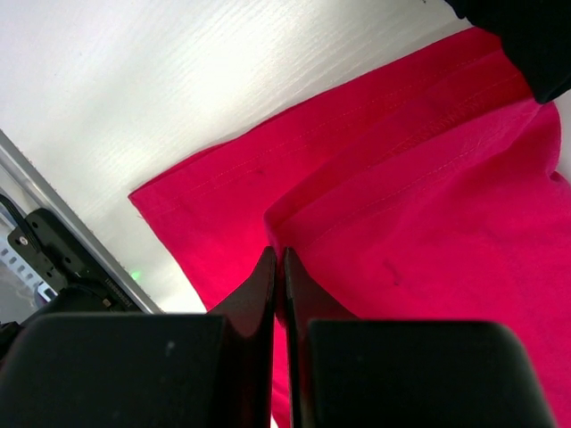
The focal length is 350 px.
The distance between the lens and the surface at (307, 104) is 18.4 cm.
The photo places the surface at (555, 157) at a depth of 15.7 cm.
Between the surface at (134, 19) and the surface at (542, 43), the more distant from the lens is the surface at (134, 19).
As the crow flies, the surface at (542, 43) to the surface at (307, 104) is 10.2 cm.
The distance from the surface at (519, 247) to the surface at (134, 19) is 24.5 cm.
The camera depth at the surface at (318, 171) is 19.1 cm.
